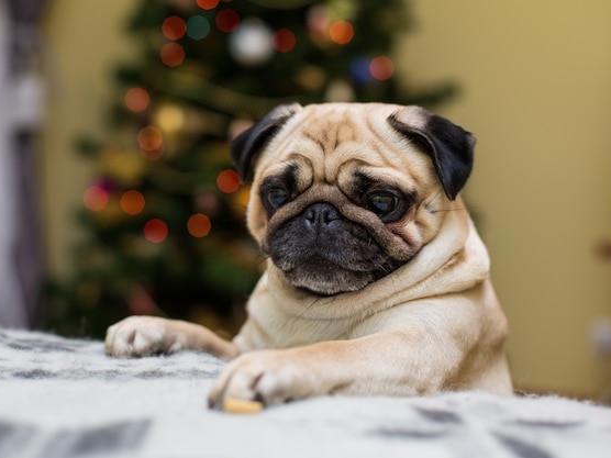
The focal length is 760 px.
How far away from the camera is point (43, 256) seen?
14.9ft

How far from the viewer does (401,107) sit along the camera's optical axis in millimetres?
1569

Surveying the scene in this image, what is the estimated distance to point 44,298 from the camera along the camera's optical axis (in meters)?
4.27

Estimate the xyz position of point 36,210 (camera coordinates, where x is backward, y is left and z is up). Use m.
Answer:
(-4.44, 1.57, 0.11)

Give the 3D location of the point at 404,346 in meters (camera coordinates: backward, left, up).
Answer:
(-1.24, -0.16, -0.19)

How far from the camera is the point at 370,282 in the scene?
4.66ft

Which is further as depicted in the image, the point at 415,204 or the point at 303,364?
the point at 415,204

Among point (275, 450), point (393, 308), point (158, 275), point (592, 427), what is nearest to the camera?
point (275, 450)

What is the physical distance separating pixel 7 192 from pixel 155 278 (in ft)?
3.68

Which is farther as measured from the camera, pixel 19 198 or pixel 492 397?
pixel 19 198

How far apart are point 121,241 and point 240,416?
10.6 ft

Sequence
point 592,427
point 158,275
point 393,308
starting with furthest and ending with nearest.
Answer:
point 158,275
point 393,308
point 592,427

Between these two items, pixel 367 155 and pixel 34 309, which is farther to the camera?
pixel 34 309

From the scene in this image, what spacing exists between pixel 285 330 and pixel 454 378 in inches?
13.9

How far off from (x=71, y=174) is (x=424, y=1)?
93.0 inches

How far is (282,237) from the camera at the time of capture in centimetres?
144

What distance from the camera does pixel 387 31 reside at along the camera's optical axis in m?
3.87

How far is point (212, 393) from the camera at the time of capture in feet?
3.13

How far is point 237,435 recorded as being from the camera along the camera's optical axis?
0.81 metres

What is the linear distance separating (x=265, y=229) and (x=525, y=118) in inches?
112

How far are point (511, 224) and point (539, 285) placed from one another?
35 centimetres

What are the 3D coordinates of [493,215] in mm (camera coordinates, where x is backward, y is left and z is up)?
(-4143, -1021, 71)

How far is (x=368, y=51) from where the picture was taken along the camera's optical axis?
3.73m
